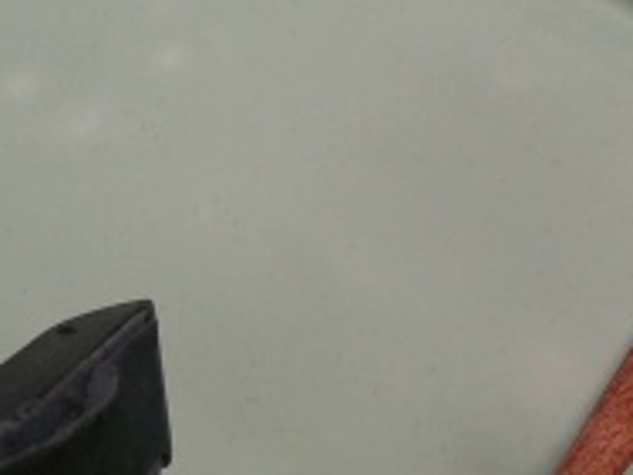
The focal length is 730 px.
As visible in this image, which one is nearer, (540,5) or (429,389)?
(429,389)

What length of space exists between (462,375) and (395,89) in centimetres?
8.8

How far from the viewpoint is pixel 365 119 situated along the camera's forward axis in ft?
0.674

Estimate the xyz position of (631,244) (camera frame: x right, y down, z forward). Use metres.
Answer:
(0.078, 0.001, 0.173)

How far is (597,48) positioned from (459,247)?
79 millimetres

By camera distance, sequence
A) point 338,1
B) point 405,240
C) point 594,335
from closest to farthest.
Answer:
point 594,335 → point 405,240 → point 338,1

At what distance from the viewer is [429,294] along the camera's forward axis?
0.174 metres

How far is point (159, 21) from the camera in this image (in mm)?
236

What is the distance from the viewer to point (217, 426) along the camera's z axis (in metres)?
0.166

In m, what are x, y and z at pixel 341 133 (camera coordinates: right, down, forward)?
(0.008, -0.028, 0.204)

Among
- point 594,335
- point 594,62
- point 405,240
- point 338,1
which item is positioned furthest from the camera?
point 338,1

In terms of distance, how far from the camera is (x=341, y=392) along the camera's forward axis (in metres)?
0.165

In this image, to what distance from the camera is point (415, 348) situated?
168mm

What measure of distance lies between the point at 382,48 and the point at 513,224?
0.071 m

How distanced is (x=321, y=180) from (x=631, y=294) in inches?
3.33

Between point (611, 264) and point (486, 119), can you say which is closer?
point (611, 264)

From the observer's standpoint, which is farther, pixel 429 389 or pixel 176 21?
pixel 176 21

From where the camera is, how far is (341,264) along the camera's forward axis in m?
0.183

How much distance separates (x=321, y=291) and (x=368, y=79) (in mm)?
69

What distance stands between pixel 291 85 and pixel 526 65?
0.222 feet

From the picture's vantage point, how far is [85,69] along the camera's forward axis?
0.230m

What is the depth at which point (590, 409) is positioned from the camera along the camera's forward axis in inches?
6.03

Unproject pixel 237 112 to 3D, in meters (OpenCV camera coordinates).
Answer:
(-0.021, -0.034, 0.213)
